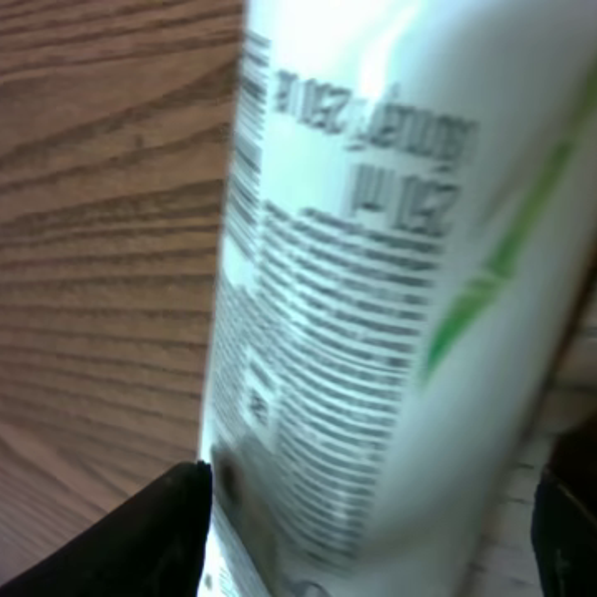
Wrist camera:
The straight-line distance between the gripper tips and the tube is 6.6 cm.
